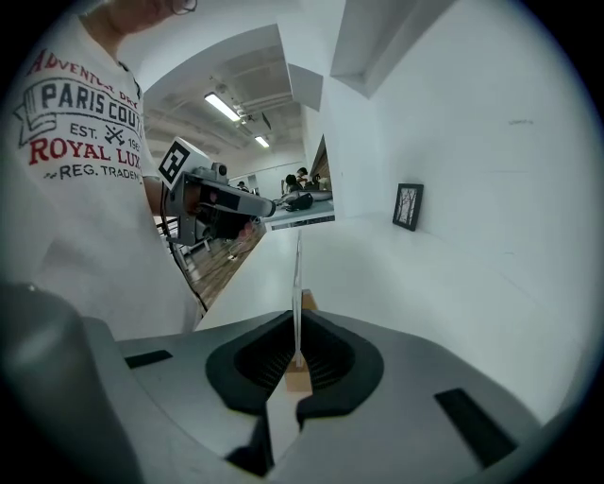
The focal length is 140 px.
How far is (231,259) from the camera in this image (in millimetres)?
2293

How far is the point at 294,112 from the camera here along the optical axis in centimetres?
305.7

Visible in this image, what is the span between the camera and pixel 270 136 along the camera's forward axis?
13.548 ft

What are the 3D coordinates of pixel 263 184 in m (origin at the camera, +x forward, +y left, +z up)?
(4.715, 1.289, 1.947)

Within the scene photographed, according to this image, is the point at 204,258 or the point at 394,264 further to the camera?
the point at 204,258

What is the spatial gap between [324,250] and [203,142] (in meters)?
5.286

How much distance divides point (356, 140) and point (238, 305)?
2.490 ft

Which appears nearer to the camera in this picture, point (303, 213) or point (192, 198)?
point (192, 198)

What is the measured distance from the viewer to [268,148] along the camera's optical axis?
4308mm

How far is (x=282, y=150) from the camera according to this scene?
4310mm

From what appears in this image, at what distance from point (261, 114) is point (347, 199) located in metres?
3.489

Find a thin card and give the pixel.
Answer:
[297, 275]

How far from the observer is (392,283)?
0.242 metres

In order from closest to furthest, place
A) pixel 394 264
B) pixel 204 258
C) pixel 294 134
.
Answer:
pixel 394 264, pixel 204 258, pixel 294 134

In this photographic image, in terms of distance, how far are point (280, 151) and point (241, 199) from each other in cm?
510.6

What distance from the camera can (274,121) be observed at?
3276mm

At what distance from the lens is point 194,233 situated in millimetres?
198

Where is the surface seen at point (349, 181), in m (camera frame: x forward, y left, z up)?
(0.625, -0.229, 0.276)

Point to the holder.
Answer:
(306, 303)
